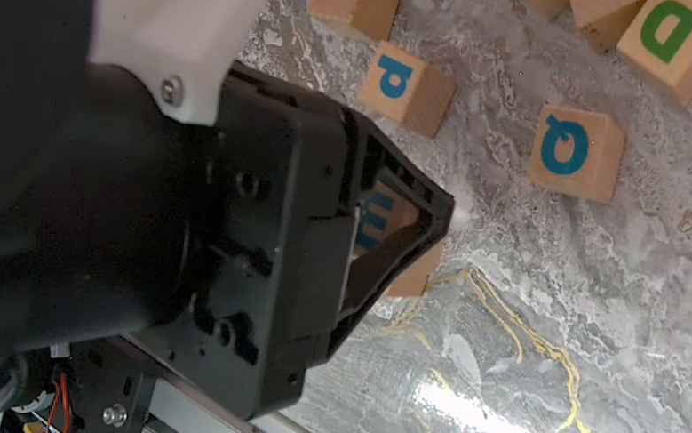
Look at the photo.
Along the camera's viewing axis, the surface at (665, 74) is 20.9 centimeters out.
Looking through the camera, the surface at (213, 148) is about 14.5 centimeters away.
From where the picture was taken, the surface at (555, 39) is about 27.1 centimeters away.
